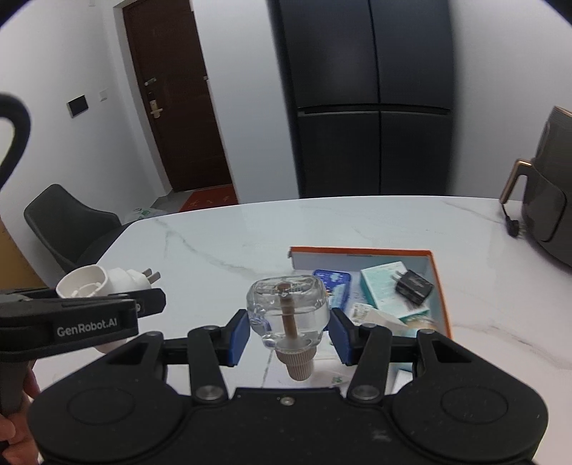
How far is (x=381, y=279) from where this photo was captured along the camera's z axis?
36.8cm

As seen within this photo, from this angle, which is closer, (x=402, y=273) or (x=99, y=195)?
(x=402, y=273)

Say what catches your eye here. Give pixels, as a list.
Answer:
- orange-rimmed box (437,272)
- clear glass bottle (287,308)

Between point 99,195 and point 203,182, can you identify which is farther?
point 203,182

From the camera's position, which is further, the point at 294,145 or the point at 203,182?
the point at 203,182

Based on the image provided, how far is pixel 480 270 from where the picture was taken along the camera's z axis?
38.6 cm

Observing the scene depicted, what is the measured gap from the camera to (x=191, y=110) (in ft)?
6.338

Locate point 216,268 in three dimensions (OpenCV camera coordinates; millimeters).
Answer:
(-135, 29, 495)

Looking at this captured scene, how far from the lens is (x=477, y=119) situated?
0.876 metres

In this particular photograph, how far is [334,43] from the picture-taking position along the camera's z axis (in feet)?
3.010

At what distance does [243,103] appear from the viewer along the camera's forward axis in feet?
3.689

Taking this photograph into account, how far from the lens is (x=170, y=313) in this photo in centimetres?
42.2

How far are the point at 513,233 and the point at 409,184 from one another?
0.983 meters

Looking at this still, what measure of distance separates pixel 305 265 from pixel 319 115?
3.254 ft

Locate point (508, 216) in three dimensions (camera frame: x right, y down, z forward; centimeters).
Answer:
(50.3, -8.3, 45.2)

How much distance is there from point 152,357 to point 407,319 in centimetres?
31.6

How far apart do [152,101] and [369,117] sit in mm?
1909

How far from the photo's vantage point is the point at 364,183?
53.96 inches
